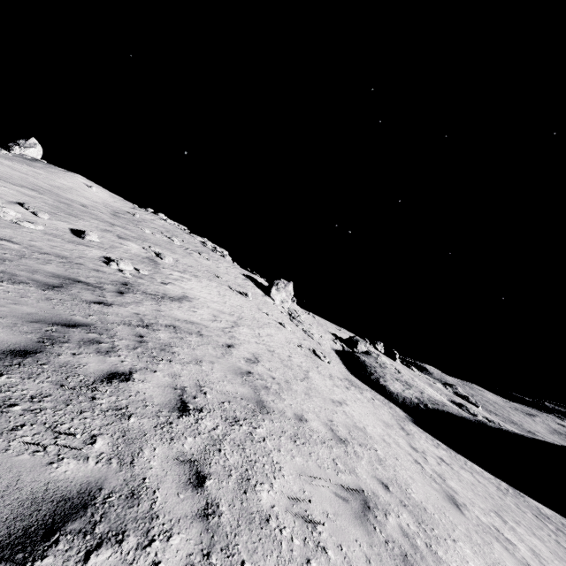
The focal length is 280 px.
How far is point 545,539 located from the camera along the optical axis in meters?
8.65

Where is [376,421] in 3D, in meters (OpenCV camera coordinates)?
(3.78, 5.61, 11.47)

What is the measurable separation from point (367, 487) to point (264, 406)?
236 centimetres

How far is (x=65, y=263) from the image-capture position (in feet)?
31.7

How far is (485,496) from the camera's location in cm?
964

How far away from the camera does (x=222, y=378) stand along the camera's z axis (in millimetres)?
6266

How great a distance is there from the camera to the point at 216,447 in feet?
12.1

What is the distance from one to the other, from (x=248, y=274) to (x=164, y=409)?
33.6 metres

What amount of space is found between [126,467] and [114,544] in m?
0.75

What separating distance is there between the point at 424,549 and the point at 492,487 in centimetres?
1276

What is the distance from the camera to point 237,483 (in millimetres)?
3246

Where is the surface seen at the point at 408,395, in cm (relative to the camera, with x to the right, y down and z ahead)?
(1041, 938, 2353)

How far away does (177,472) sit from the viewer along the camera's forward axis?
9.65 ft

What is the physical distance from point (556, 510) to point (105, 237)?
1276 inches

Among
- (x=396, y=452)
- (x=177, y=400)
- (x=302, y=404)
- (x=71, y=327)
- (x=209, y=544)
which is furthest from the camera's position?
(x=396, y=452)

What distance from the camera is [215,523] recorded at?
2572 millimetres

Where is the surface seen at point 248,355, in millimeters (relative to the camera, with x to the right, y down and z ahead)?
(-1183, 2536, 9836)

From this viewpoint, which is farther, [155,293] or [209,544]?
[155,293]

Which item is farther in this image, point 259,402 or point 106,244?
point 106,244

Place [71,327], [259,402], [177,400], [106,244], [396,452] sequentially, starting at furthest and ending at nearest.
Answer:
[106,244] > [396,452] > [259,402] > [71,327] > [177,400]

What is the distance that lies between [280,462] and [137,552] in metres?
2.47

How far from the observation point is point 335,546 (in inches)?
123
